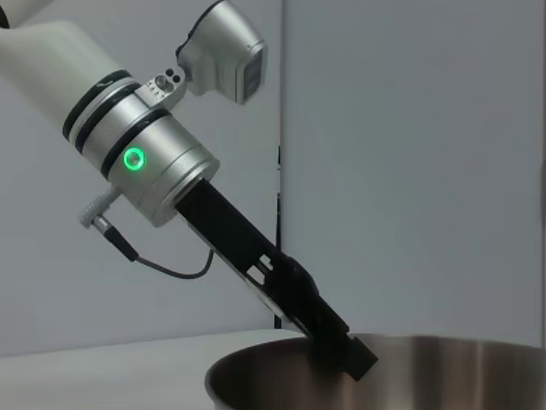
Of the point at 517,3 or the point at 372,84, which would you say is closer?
the point at 517,3

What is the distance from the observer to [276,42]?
1.047 m

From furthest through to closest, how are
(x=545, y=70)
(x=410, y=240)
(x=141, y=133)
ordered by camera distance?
(x=410, y=240), (x=545, y=70), (x=141, y=133)

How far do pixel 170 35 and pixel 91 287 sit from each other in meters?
0.301

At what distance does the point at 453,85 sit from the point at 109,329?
45.4 centimetres

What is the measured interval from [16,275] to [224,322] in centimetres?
26.8

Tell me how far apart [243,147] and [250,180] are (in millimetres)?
42

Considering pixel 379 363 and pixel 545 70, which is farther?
pixel 545 70

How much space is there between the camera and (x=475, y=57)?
805mm

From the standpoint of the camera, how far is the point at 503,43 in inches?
30.62

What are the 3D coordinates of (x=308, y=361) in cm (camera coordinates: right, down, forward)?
(2.1, 9.6, 52.3)

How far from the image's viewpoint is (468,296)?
0.828 meters

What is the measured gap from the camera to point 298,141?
3.407 feet

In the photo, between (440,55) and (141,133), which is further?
(440,55)

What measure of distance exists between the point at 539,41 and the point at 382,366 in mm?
360

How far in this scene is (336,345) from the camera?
1.697ft

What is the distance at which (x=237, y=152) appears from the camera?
3.357 ft

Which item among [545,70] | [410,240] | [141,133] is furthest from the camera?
[410,240]

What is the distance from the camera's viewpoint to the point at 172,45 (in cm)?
96.3

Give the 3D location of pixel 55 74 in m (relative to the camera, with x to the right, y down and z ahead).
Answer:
(-0.135, -0.080, 0.513)

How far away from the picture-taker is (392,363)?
21.17 inches

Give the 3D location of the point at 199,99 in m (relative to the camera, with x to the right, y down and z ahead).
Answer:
(-0.086, -0.125, 0.990)

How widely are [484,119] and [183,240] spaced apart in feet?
1.230
